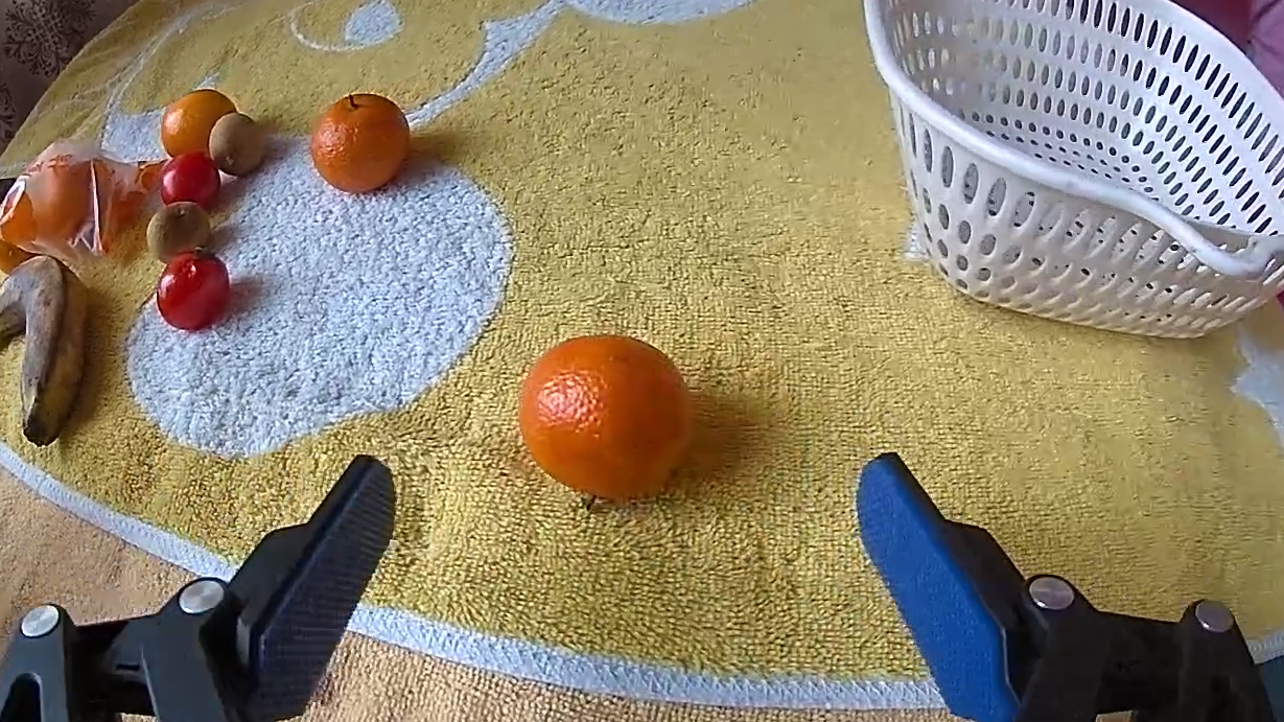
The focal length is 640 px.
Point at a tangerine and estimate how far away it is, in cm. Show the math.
Location: (602, 404)
Opposite edges: (518, 418), (693, 418)
Span in the image = 693 - 518 = 175 px
Physical span ≈ 3.8 cm
Depth = focal length * physical span / span in the image = 640 * 3.8 / 175 = 13.9 cm
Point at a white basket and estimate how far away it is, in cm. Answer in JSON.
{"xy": [1100, 163], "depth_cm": 20.9}
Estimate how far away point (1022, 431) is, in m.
0.14
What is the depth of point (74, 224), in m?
0.22
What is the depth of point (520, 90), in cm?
27.5
